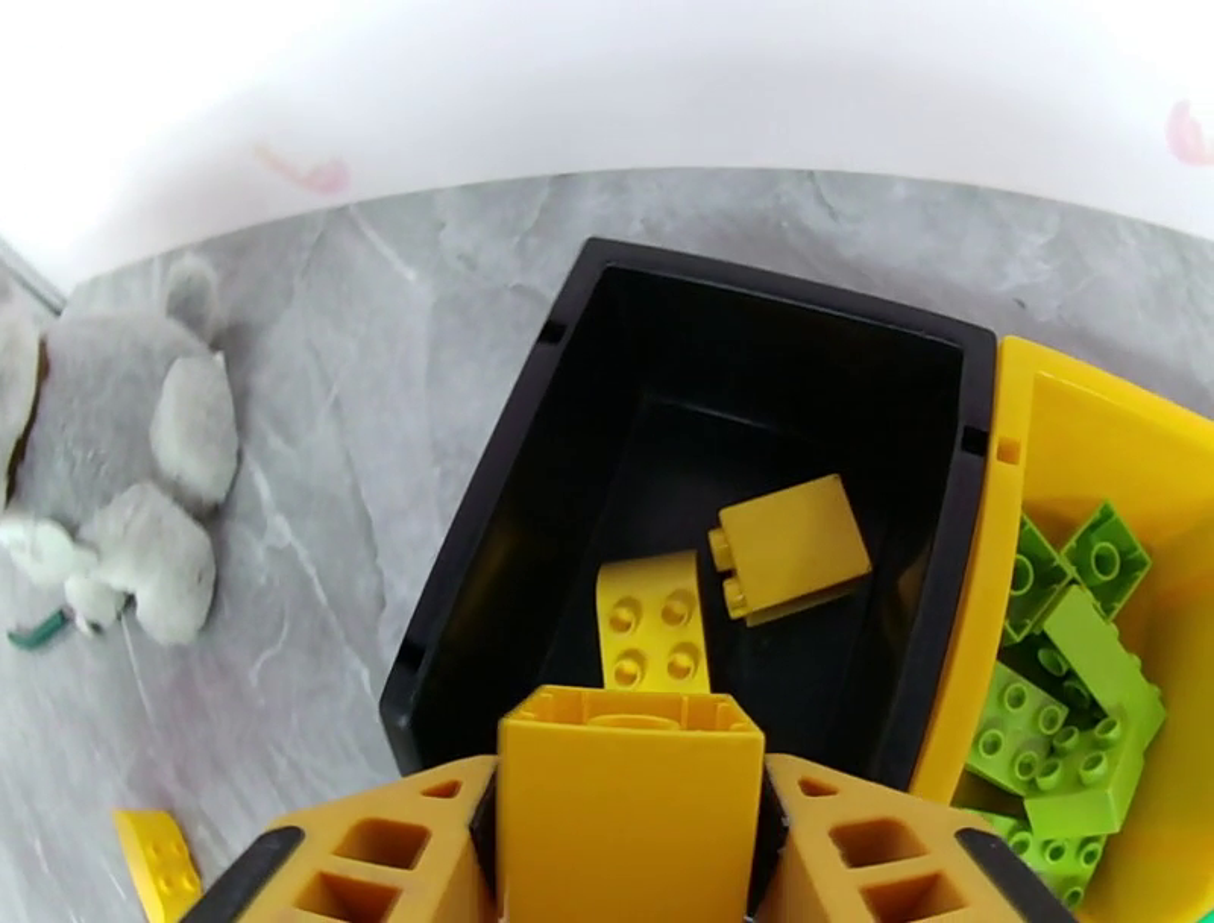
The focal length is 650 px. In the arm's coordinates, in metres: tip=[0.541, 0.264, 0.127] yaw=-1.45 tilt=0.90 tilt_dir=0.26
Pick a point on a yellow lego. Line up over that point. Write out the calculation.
Yellow lego: pixel (630, 791)
Going straight down, the gripper lands at: (637, 784)
Offset right in the picture ≈ 0.003 m
Offset up in the picture ≈ 0.002 m
Picture right, in the arm's axes = (cos(yaw), sin(yaw)) = (cos(-1.45), sin(-1.45)) = (0.121, -0.993)
Picture up, in the arm's axes = (-sin(yaw), cos(yaw)) = (0.993, 0.121)
Move = offset right * picture right + offset up * picture up = 0.003 * (0.121, -0.993) + 0.002 * (0.993, 0.121) = (0.002, -0.003) m
New position = tip + move = (0.541, 0.264) + (0.002, -0.003) = (0.543, 0.261) m
Distance to move = sqrt(0.002^2 + (-0.003)^2) = 0.004 m
Lined up before moving (within 0.02 m)? 0.004 < 0.02, so yes
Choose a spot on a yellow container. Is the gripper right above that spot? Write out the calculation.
Yellow container: pixel (1093, 427)
Going straight down, the gripper lands at: (637, 784)
Offset right in the picture ≈ 0.125 m
Offset up in the picture ≈ 0.075 m
Picture right, in the arm's axes = (cos(yaw), sin(yaw)) = (cos(-1.45), sin(-1.45)) = (0.121, -0.993)
Picture up, in the arm's axes = (-sin(yaw), cos(yaw)) = (0.993, 0.121)
Move = offset right * picture right + offset up * picture up = 0.125 * (0.121, -0.993) + 0.075 * (0.993, 0.121) = (0.090, -0.115) m
New position = tip + move = (0.541, 0.264) + (0.090, -0.115) = (0.631, 0.149) m
Distance to move = sqrt(0.090^2 + (-0.115)^2) = 0.146 m
Lined up (within 0.02 m)? 0.146 >= 0.02, so no
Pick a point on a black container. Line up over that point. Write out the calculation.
Black container: pixel (759, 298)
Going straight down, the gripper lands at: (637, 784)
Offset right in the picture ≈ 0.028 m
Offset up in the picture ≈ 0.113 m
Picture right, in the arm's axes = (cos(yaw), sin(yaw)) = (cos(-1.45), sin(-1.45)) = (0.121, -0.993)
Picture up, in the arm's axes = (-sin(yaw), cos(yaw)) = (0.993, 0.121)
Move = offset right * picture right + offset up * picture up = 0.028 * (0.121, -0.993) + 0.113 * (0.993, 0.121) = (0.116, -0.014) m
New position = tip + move = (0.541, 0.264) + (0.116, -0.014) = (0.657, 0.250) m
Distance to move = sqrt(0.116^2 + (-0.014)^2) = 0.117 m
Lined up before moving (within 0.02 m)? 0.117 >= 0.02, so no
